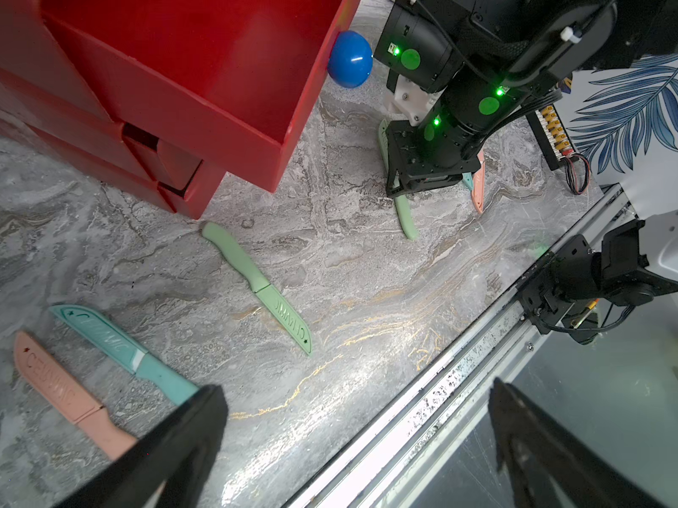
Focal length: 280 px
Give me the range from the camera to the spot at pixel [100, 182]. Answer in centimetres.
29 centimetres
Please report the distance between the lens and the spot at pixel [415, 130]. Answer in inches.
12 inches
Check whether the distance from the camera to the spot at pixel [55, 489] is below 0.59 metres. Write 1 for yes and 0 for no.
1
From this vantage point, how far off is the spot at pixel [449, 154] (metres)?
0.28 metres
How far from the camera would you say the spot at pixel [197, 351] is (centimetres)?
29 centimetres
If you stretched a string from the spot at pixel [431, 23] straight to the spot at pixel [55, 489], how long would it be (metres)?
0.44 metres
